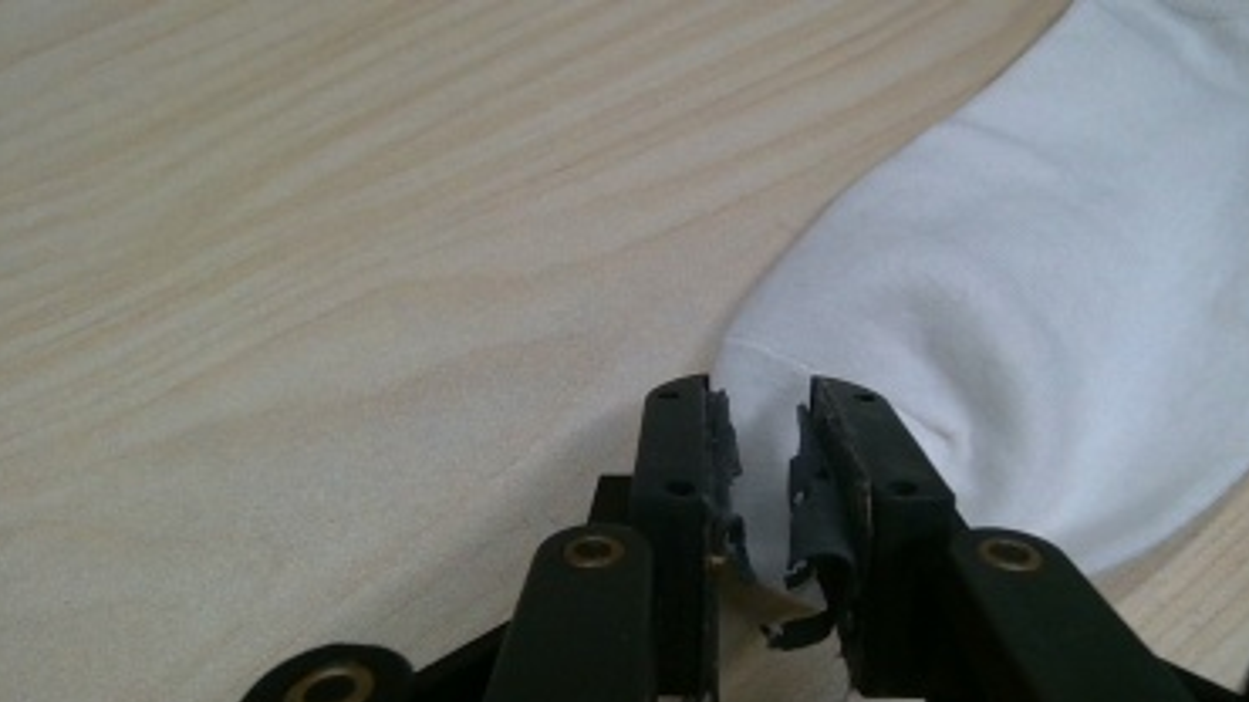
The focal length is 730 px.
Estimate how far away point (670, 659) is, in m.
0.070
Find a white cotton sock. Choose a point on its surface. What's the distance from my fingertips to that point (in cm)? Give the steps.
Where the fingertips would meet: pixel (765, 447), depth ≈ 11.2 cm
White cotton sock: pixel (1095, 278), depth ≈ 12.2 cm
Forward = object depth - fingertip depth = 12.2 - 11.2 = 1.0 cm
Right of the fingertips ≈ 5.6 cm
Down from the fingertips ≈ -2.8 cm
Straight-line distance = √(forward² + right² + down²) = √(1.0² + 5.6² + (-2.8)²) = 6.3 cm
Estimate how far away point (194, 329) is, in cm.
11.4
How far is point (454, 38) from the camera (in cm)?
14.3
